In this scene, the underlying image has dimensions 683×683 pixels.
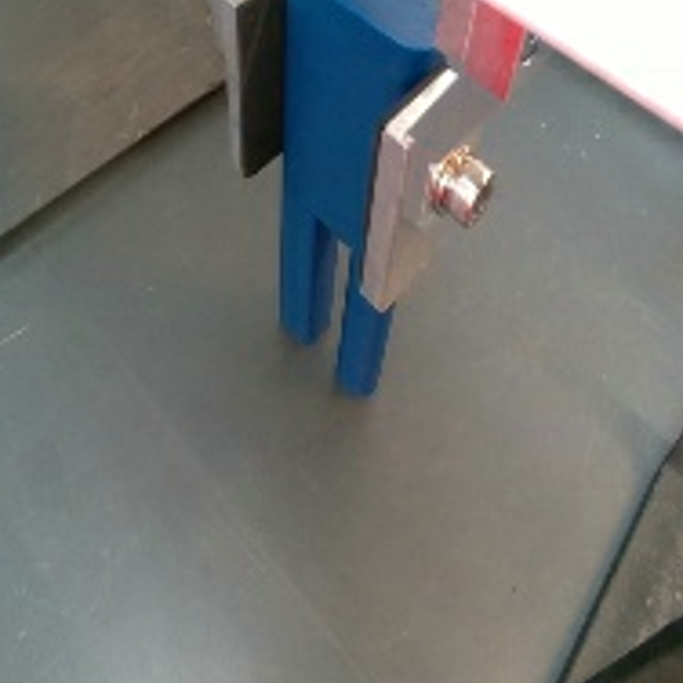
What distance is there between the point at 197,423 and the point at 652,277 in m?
0.177

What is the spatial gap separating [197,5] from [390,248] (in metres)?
0.169

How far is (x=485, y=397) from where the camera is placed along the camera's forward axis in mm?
198

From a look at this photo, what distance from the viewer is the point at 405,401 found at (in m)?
0.195

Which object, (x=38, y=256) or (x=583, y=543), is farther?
(x=38, y=256)

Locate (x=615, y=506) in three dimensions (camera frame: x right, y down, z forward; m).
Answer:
(0.084, 0.038, 0.185)

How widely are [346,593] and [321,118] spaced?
9.9cm

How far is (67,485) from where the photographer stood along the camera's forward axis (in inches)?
6.68

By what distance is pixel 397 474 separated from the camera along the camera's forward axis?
183mm

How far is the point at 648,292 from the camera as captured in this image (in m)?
0.227

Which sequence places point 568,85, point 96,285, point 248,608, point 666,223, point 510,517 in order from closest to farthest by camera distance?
point 248,608
point 510,517
point 96,285
point 666,223
point 568,85

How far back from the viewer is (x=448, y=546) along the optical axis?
174 millimetres

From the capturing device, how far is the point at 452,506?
7.07 inches

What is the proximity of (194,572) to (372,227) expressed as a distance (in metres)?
0.092

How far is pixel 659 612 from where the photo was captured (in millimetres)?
164

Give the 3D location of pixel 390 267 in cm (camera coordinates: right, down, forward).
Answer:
(1.1, -1.3, 12.8)

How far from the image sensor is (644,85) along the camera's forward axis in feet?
0.227

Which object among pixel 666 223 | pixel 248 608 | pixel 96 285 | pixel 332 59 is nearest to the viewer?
pixel 332 59

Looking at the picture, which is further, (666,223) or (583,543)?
(666,223)

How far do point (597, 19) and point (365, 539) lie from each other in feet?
0.420

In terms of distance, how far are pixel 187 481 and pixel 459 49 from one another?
123 millimetres

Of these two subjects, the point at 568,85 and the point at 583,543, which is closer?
the point at 583,543

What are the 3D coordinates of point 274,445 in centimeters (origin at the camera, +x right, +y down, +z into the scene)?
(-2.2, 2.5, 18.3)
